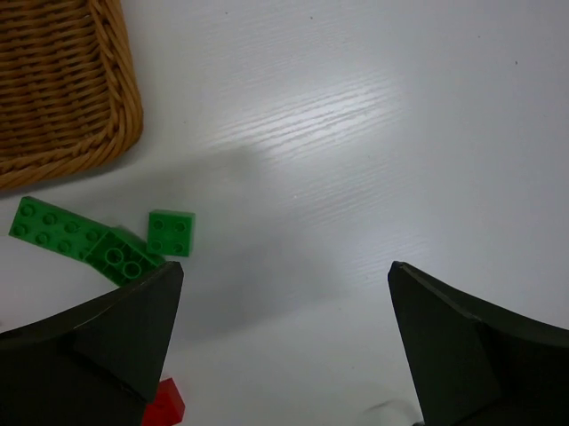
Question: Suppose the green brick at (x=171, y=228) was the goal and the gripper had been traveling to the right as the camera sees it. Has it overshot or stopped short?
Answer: overshot

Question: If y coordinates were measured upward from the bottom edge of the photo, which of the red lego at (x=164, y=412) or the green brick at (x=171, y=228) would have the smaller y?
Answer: the red lego

